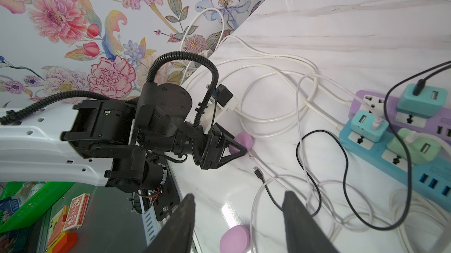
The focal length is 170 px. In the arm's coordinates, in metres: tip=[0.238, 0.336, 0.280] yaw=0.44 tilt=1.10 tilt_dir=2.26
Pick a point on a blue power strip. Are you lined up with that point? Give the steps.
Blue power strip: at (434, 175)
Where the gripper would land if lowered vertically: (301, 221)
Error right in the picture ≈ 0.185 m
Error up in the picture ≈ 0.049 m
Picture right, in the arm's axes = (cos(yaw), sin(yaw)) = (cos(0.44), sin(0.44)) = (0.905, 0.426)
Picture up, in the arm's axes = (-sin(yaw), cos(yaw)) = (-0.426, 0.905)
Move = error right × picture right + error up × picture up = 0.185 × (0.905, 0.426) + 0.049 × (-0.426, 0.905) = (0.147, 0.123) m
Target = tip + move = (0.238, 0.336) + (0.147, 0.123) = (0.385, 0.459) m
Length of the move = √(0.147² + 0.123²) = 0.192 m
Lined up (within 0.02 m)? 0.192 ≥ 0.02, so no
